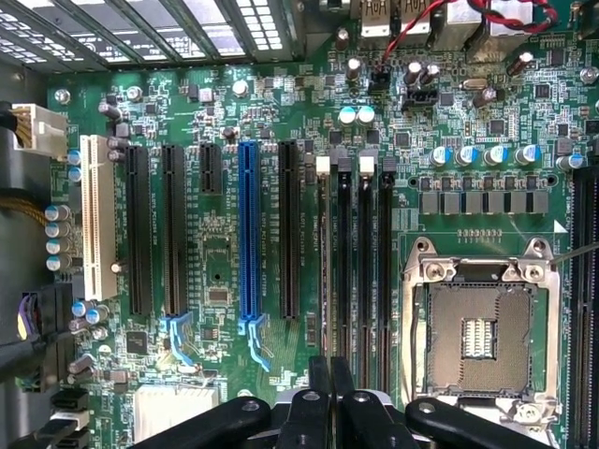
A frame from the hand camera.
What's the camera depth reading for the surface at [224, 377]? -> The camera is 20.1 cm from the surface at [224, 377].
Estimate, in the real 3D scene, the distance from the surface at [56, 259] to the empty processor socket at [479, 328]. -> The distance is about 22.6 cm.
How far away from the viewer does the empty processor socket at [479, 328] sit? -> Somewhere near 18.6 cm.
